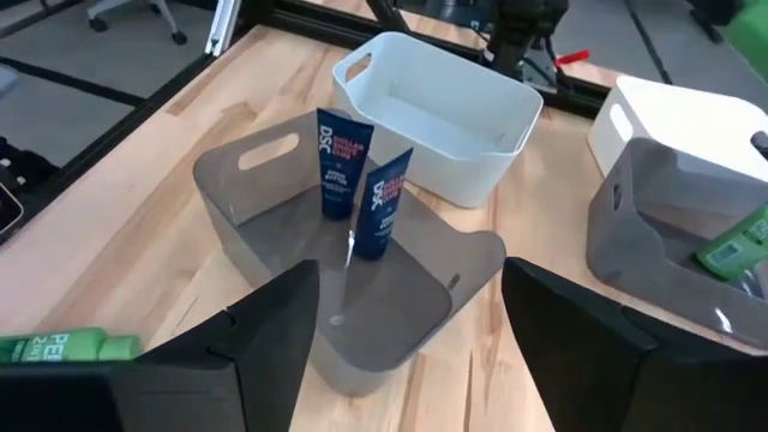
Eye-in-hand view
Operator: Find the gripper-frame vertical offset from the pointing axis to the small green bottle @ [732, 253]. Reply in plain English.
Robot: The gripper's vertical error to the small green bottle @ [732, 253], expressed in its own frame, is 11.0 cm down.
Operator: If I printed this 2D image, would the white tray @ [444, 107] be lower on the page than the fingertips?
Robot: No.
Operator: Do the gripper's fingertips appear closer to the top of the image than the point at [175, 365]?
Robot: Yes.
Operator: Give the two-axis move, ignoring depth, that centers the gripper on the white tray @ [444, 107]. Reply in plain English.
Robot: 6.5 cm right and 0.9 cm up, then it's aligned.
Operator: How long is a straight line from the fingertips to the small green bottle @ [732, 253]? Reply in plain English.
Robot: Around 41.4 cm to the small green bottle @ [732, 253].
